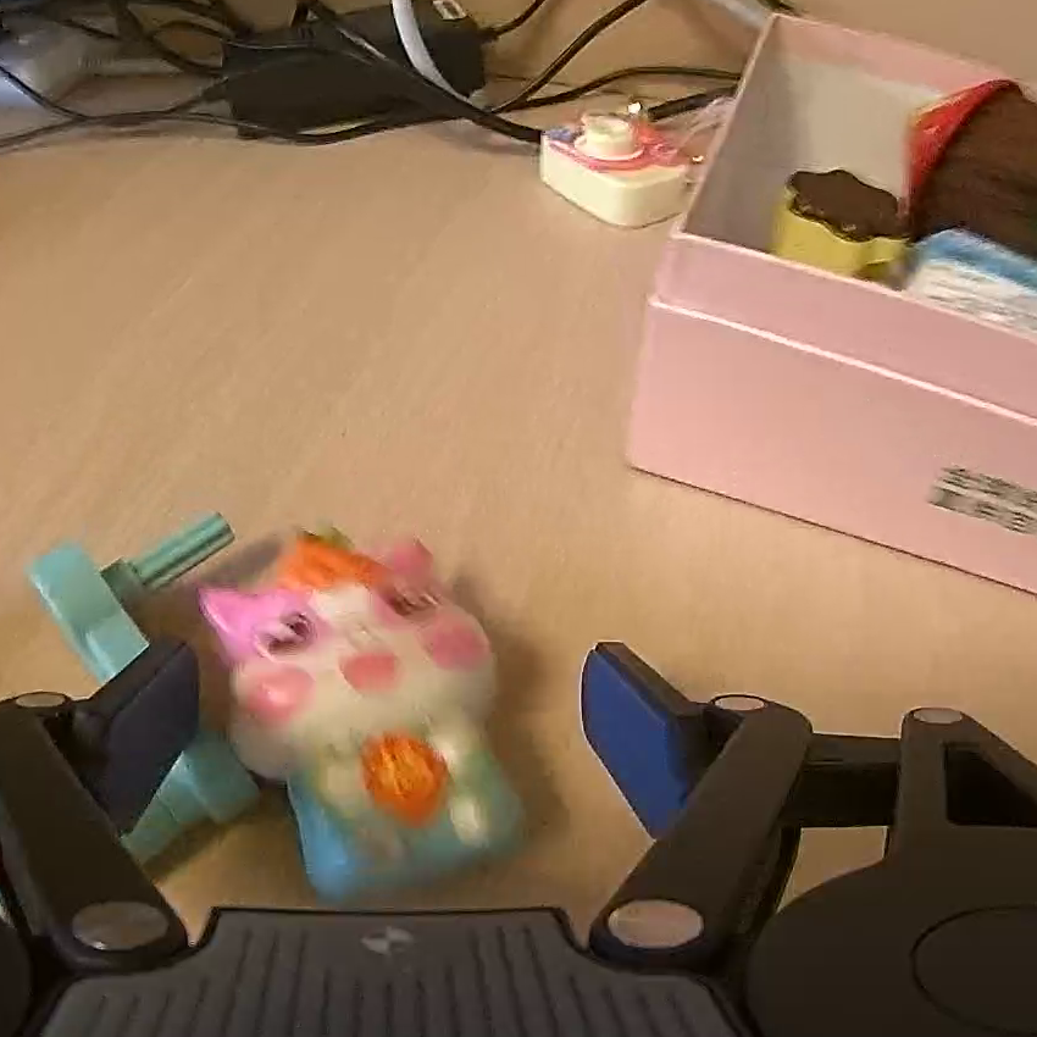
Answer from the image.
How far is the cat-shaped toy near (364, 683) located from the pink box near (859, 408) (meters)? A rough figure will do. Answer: 0.12 meters
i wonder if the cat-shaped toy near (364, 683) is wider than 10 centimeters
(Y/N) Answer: N
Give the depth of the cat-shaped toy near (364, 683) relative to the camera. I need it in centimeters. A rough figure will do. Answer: 15 centimeters
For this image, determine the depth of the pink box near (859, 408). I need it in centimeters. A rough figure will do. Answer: 18 centimeters
